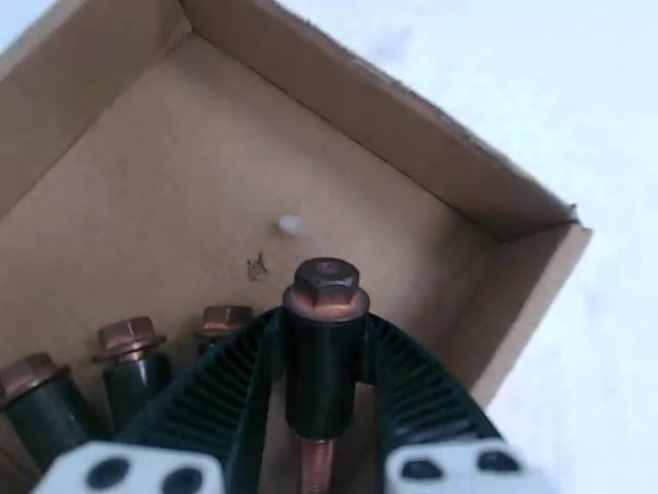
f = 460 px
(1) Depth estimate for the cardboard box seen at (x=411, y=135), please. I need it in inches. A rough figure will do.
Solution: 7 inches
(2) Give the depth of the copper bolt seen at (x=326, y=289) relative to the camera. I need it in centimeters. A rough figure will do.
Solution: 12 centimeters
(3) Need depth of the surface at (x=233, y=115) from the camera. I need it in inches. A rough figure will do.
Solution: 8 inches
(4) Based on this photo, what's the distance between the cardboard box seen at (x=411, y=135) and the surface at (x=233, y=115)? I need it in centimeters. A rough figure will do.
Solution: 8 centimeters
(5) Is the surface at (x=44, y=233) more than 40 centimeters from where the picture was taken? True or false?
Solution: false
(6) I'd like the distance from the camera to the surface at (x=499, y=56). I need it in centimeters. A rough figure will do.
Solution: 22 centimeters
